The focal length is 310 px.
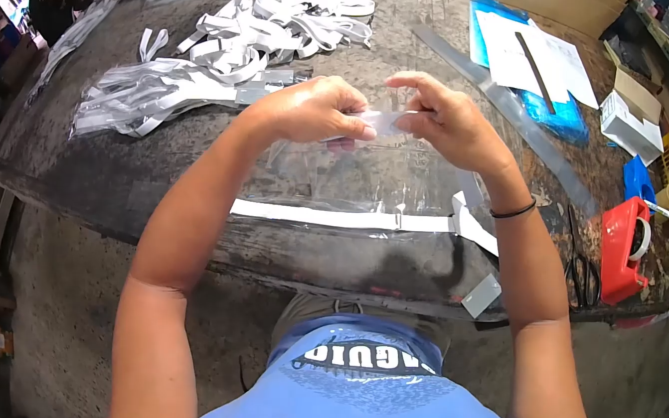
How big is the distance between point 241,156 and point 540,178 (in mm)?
581

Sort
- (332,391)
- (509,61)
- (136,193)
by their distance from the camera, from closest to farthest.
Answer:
(332,391)
(136,193)
(509,61)

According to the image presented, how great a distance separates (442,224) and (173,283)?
42.2 centimetres

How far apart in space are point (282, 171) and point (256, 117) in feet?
0.963

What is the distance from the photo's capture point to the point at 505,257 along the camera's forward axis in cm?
32.1

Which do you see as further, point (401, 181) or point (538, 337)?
point (401, 181)

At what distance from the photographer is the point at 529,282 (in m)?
0.289

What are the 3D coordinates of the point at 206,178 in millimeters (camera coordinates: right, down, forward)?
(-119, -28, 265)

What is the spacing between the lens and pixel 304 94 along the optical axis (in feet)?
0.897

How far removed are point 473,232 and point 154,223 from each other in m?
0.478

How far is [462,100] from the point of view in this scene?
273 mm

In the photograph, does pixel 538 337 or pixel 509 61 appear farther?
pixel 509 61

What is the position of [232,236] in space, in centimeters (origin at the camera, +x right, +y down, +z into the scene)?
(-17.8, 4.9, 51.7)

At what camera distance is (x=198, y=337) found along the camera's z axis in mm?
1167

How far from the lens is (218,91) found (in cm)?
58.1

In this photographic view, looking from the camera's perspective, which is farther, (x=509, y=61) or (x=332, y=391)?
(x=509, y=61)

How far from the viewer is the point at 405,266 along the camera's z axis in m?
0.485

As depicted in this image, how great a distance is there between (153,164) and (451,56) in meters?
0.741

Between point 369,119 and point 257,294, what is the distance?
1.043 meters

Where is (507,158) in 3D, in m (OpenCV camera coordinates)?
(0.177, -0.049, 0.274)

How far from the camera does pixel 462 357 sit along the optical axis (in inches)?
41.88

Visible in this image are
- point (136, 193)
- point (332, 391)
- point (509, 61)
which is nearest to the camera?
point (332, 391)

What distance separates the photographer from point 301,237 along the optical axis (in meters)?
0.513
